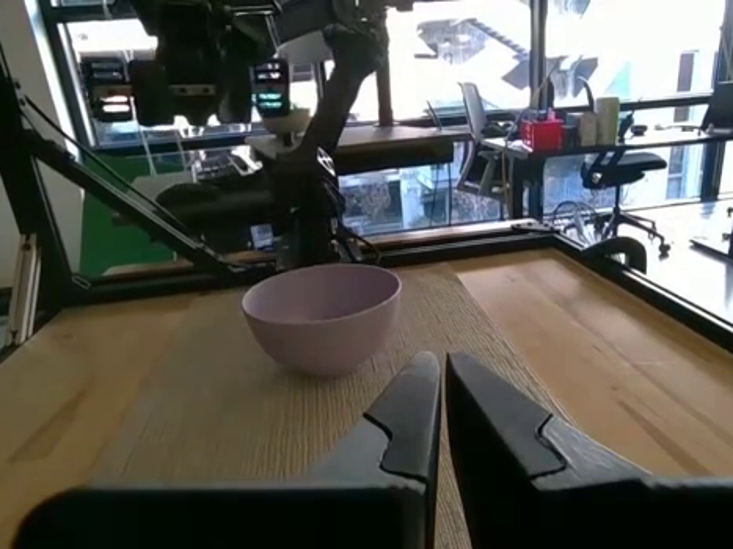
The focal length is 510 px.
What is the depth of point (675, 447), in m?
0.349
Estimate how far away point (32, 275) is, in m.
0.665
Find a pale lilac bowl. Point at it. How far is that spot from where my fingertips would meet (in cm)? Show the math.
Where the fingertips would meet: pixel (445, 370), depth ≈ 10.9 cm
Pale lilac bowl: pixel (335, 339), depth ≈ 42.6 cm
Forward = object depth − fingertip depth = 42.6 − 10.9 = 31.7 cm
Right of the fingertips ≈ -6.2 cm
Down from the fingertips ≈ 2.8 cm
Total distance = √(forward² + right² + down²) = √(31.7² + (-6.2)² + 2.8²) = 32.4 cm
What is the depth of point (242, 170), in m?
1.008
